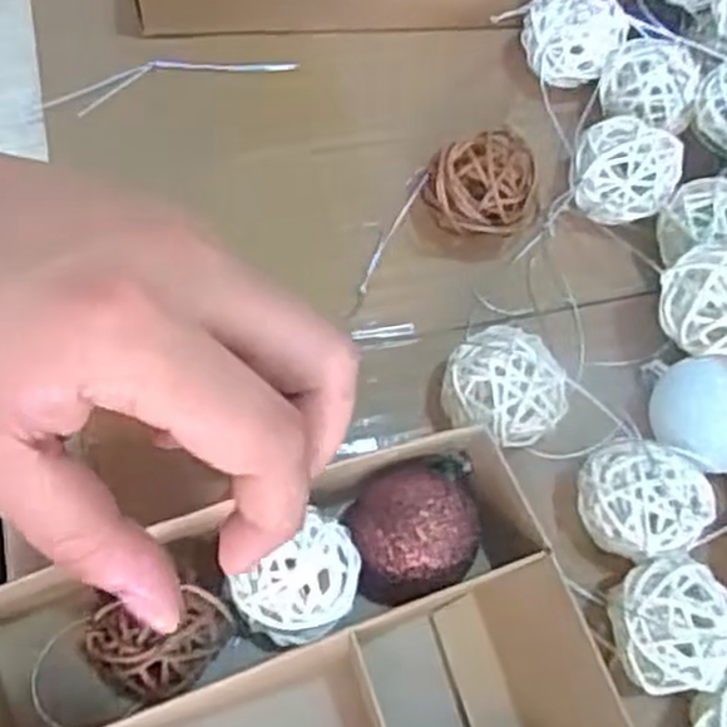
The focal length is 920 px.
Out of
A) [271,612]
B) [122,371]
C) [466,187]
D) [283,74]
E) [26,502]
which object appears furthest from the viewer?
[283,74]

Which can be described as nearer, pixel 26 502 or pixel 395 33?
pixel 26 502

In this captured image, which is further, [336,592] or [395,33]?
[395,33]

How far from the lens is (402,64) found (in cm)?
37.8

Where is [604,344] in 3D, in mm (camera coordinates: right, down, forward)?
(88, -8, 340)

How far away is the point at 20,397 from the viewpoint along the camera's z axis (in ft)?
0.67

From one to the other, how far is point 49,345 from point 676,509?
0.19m

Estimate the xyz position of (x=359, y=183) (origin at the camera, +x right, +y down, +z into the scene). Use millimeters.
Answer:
(-2, -71, 356)

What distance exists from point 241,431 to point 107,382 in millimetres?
31

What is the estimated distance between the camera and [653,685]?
0.925ft

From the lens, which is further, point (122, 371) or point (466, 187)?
point (466, 187)

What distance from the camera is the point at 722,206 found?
1.051 feet

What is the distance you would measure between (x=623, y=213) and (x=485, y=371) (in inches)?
3.70

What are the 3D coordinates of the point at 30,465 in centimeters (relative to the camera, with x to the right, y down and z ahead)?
(-7.9, 2.4, 21.8)

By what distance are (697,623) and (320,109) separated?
0.762 feet

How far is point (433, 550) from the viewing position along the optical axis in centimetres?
27.2

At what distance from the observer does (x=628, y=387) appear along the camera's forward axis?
1.094ft

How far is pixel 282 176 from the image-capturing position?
0.36 metres

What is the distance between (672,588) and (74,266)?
0.642 feet

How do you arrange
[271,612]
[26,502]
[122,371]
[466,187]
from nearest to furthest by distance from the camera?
1. [122,371]
2. [26,502]
3. [271,612]
4. [466,187]

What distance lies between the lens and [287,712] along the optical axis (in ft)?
0.94

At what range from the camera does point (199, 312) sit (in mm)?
208

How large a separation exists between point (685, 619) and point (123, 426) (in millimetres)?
171
